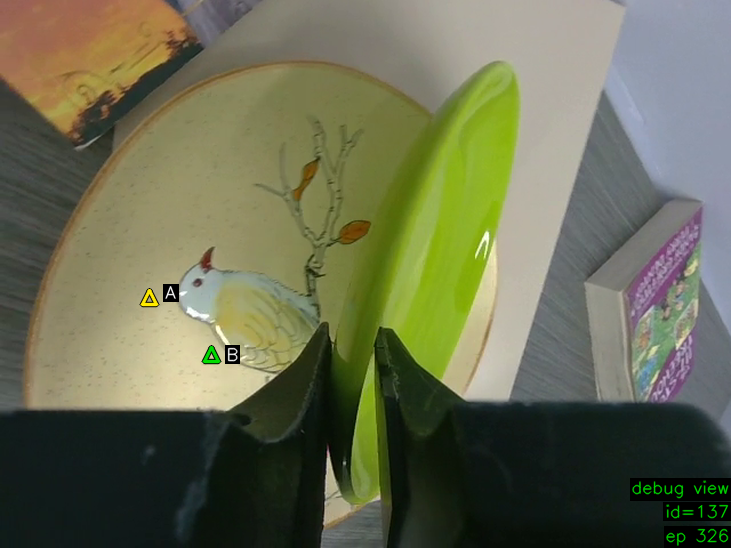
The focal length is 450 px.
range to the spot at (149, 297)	15.1 cm
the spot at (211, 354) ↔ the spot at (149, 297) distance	3.8 cm
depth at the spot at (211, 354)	17.7 cm
